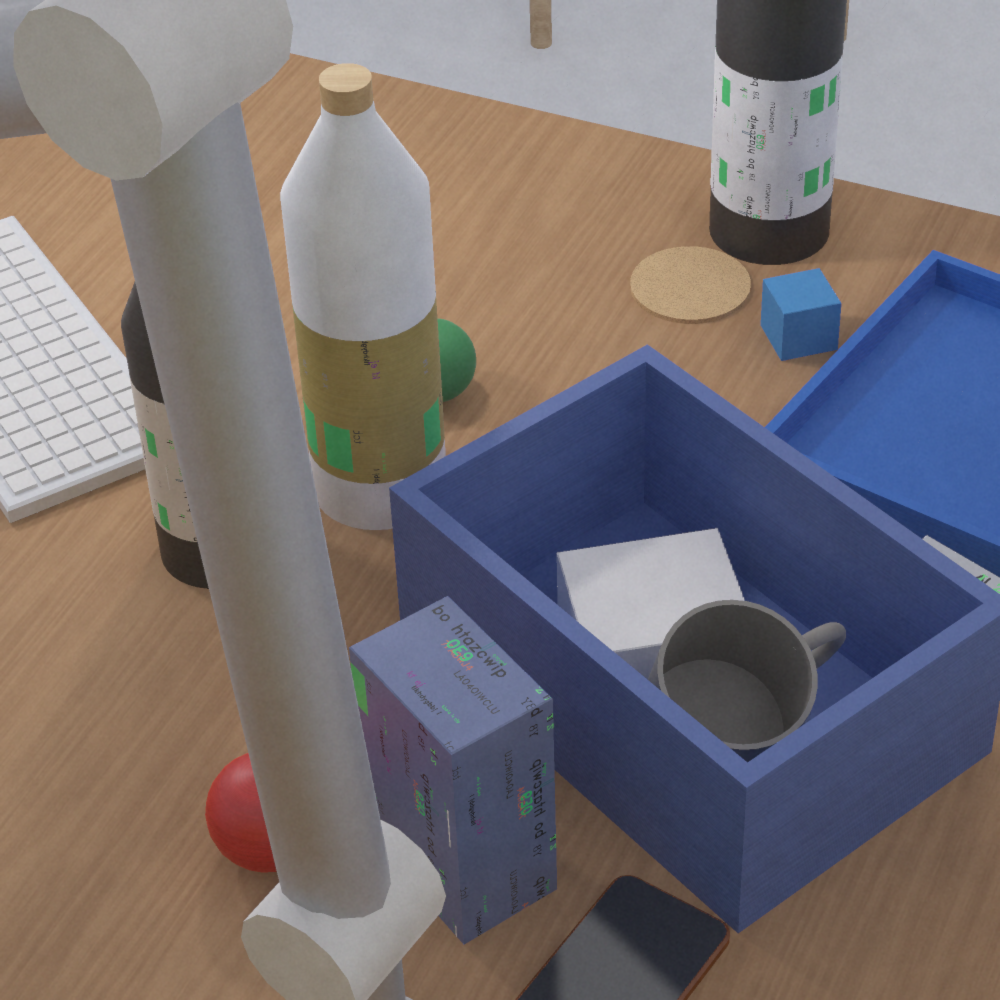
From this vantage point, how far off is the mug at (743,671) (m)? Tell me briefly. Around 1.39 meters.
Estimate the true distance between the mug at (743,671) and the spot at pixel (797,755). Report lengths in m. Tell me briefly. That's roughly 0.15 meters.
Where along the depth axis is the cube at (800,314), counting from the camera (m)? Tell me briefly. About 1.64 meters from the camera.
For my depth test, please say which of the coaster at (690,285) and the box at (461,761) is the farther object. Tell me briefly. The coaster is further away.
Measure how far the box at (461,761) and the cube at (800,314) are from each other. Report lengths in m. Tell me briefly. Roughly 0.55 meters.
